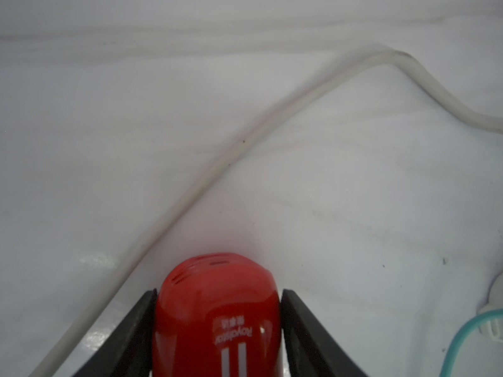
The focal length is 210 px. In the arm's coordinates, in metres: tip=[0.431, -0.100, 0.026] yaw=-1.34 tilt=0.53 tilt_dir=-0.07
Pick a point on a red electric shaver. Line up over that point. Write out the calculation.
Red electric shaver: at (216, 319)
Spot straight below the gripper: (221, 303)
Error right in the picture: about -0.006 m
Error up in the picture: about 0.008 m (as if seen from straight overhead; perspective puts the point's pixel below the landing spot)
Picture right, in the arm's axes = (cos(yaw), sin(yaw)) = (cos(-1.34), sin(-1.34)) = (0.229, -0.973)
Picture up, in the arm's axes = (-sin(yaw), cos(yaw)) = (0.973, 0.229)
Move = error right * picture right + error up * picture up = -0.006 * (0.229, -0.973) + 0.008 * (0.973, 0.229) = (0.006, 0.008) m
New position = tip + move = (0.431, -0.100) + (0.006, 0.008) = (0.437, -0.092) m
Distance to move = sqrt(0.006^2 + 0.008^2) = 0.010 m
Lined up before moving (within 0.02 m)? 0.010 < 0.02, so yes
